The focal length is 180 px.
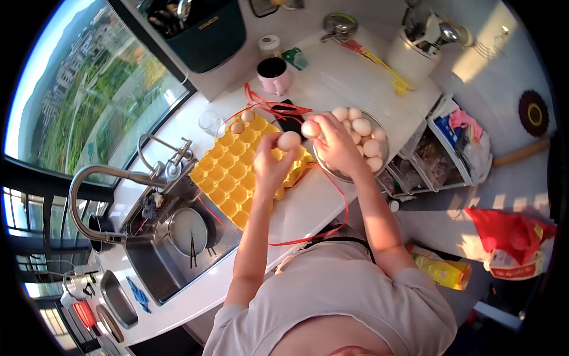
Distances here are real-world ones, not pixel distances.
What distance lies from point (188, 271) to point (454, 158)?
1.292 m

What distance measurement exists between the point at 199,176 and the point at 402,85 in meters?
0.776

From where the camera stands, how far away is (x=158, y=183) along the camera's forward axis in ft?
1.846

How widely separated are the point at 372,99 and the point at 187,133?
26.34 inches

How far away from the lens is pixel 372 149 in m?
0.438

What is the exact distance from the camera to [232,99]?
60.7 centimetres

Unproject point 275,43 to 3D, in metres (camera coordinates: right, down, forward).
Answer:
(-0.033, -0.446, 0.490)

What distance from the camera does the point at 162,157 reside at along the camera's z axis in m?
0.660

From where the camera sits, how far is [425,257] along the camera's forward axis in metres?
0.960

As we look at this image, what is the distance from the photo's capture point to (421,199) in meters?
1.028

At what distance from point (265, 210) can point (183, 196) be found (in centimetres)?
61.9

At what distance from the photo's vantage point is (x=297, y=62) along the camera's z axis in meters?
0.550

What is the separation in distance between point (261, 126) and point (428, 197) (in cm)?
109.6

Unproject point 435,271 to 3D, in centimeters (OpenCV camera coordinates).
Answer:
(102.1, 64.3, 78.8)

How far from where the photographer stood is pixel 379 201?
1.051 ft

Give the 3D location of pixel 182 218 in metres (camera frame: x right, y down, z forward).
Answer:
(-0.471, 0.190, 0.725)

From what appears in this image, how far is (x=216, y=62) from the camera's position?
434 millimetres
